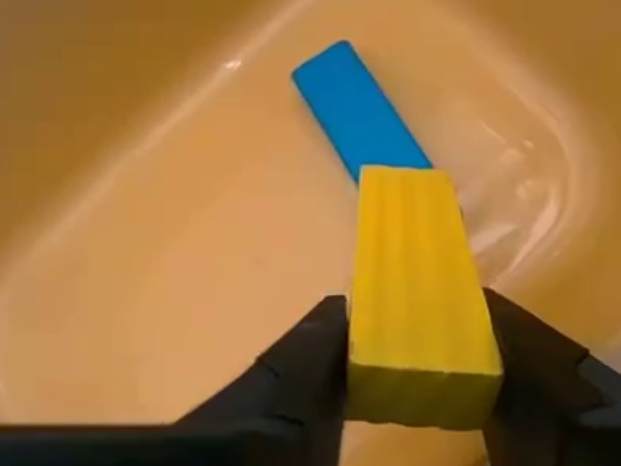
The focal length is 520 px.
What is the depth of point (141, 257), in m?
0.199
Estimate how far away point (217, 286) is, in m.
0.191
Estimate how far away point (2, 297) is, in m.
0.207
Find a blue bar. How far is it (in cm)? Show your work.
Location: (359, 109)
Endpoints: (329, 138), (388, 100)
Size in pixels = √((388 − 329)² + (138 − 100)²) = 70 px
True size ≈ 2.3 cm
Depth = focal length × true size / size in pixels = 520 × 2.3 / 70 = 17.1 cm
